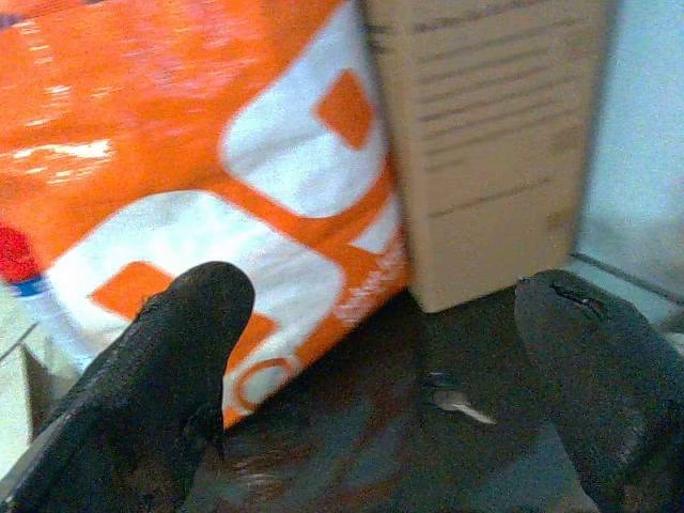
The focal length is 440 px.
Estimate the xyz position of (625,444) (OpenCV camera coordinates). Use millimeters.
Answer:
(42, 28, 64)

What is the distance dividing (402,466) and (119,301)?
25.5cm

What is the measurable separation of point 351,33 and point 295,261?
7.07 inches

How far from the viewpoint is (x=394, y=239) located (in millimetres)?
427

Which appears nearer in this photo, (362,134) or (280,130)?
(280,130)

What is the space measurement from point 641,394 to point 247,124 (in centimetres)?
27.3

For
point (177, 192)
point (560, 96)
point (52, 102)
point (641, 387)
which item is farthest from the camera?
point (560, 96)

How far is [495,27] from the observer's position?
1.045ft

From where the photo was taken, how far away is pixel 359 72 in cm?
33.4

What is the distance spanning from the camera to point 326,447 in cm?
37.5

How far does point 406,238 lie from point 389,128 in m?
0.115

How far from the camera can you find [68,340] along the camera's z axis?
1.418 feet

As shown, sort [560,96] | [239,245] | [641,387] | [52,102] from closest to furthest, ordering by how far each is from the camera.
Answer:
[641,387] < [52,102] < [239,245] < [560,96]

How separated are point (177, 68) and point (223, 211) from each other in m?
0.096

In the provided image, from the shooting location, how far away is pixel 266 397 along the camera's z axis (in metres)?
0.422

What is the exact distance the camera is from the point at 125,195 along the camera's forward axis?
0.278m

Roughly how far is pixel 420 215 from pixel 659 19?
250 millimetres

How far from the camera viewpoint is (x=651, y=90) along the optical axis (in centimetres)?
38.1

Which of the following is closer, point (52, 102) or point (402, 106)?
point (52, 102)

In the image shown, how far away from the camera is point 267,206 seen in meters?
0.322

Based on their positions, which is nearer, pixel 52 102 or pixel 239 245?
pixel 52 102

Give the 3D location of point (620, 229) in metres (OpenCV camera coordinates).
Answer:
(0.298, -0.029, 0.466)

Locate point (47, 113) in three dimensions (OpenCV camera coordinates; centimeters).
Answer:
(-17.3, -8.2, 24.7)
